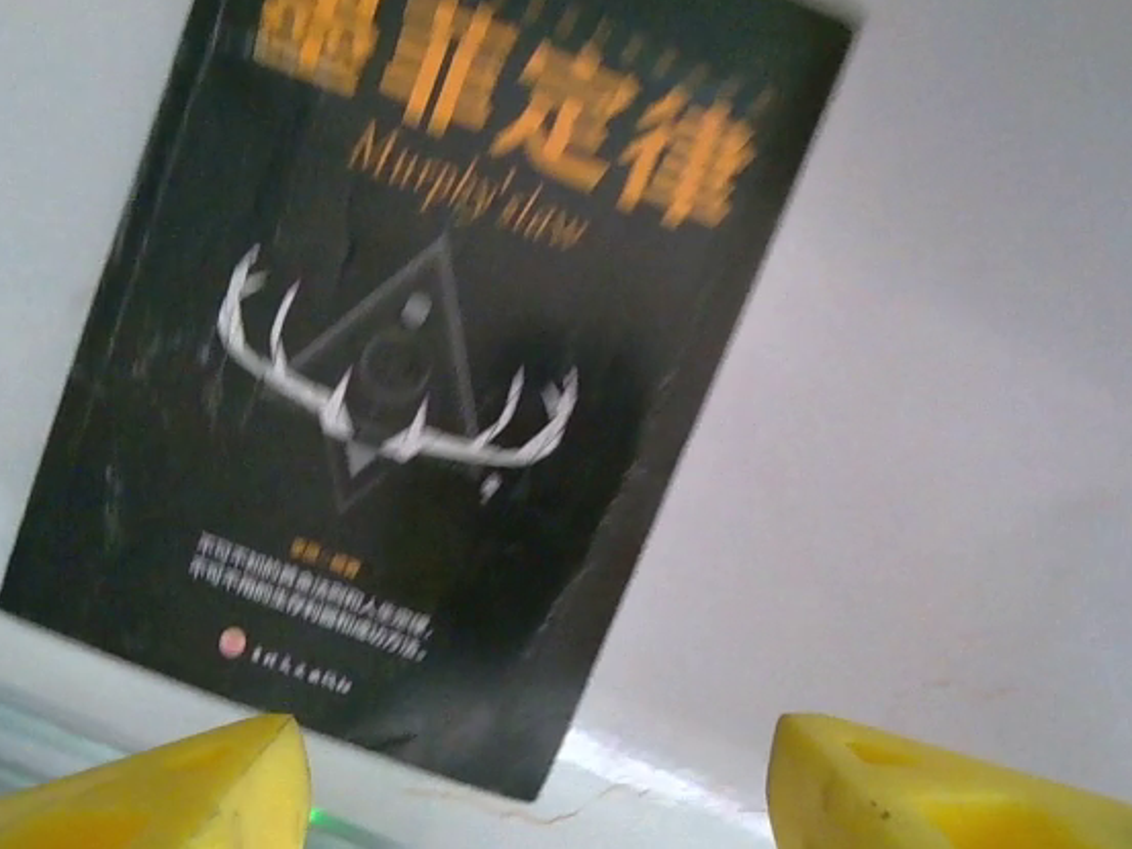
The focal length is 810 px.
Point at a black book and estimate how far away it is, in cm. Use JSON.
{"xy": [449, 226], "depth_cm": 19.2}
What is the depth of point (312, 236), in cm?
19.1
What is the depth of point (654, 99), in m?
0.19
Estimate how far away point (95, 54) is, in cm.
19.1
